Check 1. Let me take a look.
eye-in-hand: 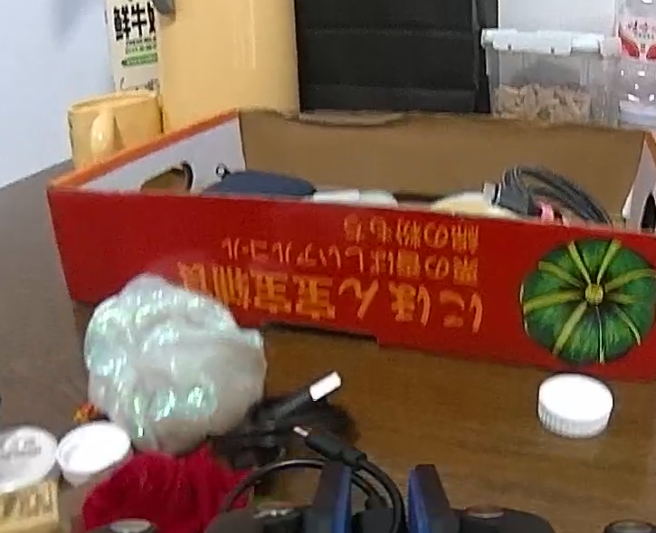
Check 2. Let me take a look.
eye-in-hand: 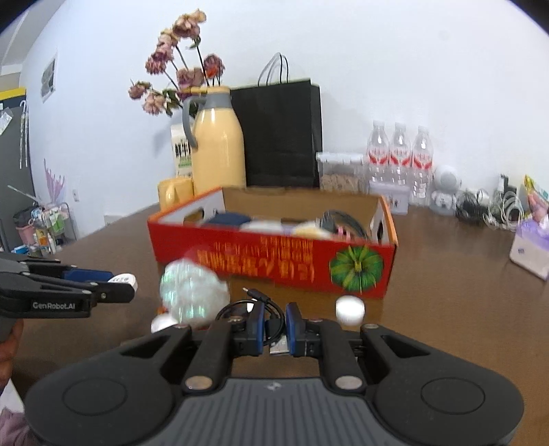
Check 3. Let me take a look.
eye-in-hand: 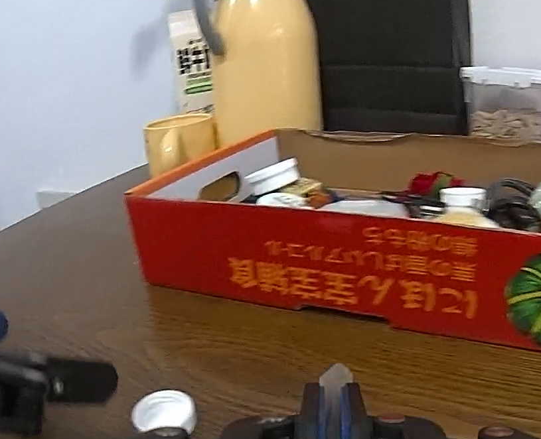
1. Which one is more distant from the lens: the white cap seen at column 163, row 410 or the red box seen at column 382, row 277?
the red box
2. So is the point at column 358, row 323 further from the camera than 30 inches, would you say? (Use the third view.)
no
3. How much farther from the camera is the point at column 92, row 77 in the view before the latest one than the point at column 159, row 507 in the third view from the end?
28.3 inches
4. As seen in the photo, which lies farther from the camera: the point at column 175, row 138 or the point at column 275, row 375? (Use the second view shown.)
the point at column 175, row 138
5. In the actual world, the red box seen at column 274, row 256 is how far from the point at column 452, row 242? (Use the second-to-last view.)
14.6 inches
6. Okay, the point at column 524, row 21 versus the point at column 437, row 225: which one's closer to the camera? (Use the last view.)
the point at column 437, row 225
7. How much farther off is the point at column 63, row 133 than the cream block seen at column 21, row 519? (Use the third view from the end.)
33.8 inches
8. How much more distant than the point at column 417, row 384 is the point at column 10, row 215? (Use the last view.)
52.4 inches
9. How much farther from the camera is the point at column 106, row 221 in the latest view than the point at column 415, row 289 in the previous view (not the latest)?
9.6 inches
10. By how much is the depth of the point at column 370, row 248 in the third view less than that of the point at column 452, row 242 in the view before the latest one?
6.0 inches
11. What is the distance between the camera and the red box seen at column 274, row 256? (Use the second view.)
11.3 inches
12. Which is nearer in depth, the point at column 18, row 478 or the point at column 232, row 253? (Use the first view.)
the point at column 18, row 478
